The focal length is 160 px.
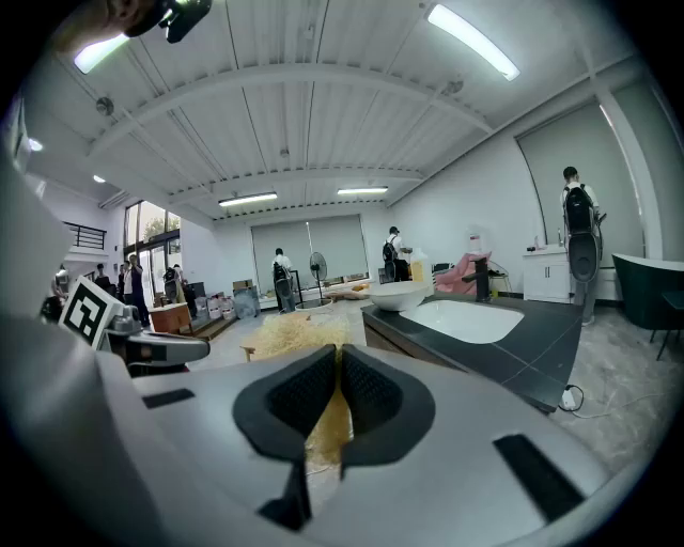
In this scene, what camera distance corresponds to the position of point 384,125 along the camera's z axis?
193.1 cm

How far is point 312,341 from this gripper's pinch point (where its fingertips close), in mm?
20

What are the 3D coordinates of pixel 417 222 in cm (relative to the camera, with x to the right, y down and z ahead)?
(215.7, -129.2, 424.9)

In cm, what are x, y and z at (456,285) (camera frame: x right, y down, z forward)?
(155.3, 23.8, 189.5)

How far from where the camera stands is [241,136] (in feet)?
5.436

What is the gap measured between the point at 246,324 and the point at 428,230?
203.40 inches

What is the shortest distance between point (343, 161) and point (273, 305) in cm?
408.1

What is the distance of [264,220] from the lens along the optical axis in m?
4.516

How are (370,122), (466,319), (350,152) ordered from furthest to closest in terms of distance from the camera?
(350,152) → (370,122) → (466,319)

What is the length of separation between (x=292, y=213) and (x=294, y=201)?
490 millimetres

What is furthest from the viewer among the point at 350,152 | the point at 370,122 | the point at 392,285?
the point at 350,152

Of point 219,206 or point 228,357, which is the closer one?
point 228,357

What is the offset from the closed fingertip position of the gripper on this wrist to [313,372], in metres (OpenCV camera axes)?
(-0.008, 0.005, -0.027)

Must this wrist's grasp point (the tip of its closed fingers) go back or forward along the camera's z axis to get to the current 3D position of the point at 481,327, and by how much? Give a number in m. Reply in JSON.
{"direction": "forward", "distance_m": 0.267}

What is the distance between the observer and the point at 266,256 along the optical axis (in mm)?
4545

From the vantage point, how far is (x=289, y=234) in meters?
4.713

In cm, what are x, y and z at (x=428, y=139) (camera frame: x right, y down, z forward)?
(156.3, -232.7, 224.2)

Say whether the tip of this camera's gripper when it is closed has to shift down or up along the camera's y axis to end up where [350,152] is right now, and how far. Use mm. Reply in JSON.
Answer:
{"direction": "up", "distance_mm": 2171}

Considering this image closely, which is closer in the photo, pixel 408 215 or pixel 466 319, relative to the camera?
pixel 466 319

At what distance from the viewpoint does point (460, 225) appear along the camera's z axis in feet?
9.626

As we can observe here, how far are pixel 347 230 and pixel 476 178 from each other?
3.726m

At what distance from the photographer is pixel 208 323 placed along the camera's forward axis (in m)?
3.089

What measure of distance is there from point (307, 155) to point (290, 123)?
2.690ft

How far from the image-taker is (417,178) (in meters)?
3.441

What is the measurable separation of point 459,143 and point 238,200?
452.6 centimetres

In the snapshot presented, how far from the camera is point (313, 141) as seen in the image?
215.4cm
